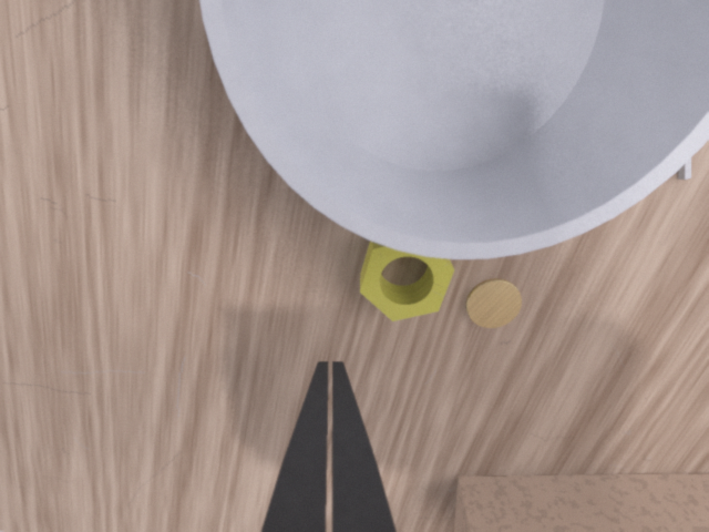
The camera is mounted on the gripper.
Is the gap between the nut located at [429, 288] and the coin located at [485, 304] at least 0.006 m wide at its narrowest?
yep
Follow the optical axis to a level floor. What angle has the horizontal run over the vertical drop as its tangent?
24°
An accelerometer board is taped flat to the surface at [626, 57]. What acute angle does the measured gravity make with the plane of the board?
10°
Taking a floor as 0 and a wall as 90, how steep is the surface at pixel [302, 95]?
79°
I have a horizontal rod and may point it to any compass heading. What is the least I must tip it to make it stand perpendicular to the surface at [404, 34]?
90°
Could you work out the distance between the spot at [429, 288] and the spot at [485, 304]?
0.026 m
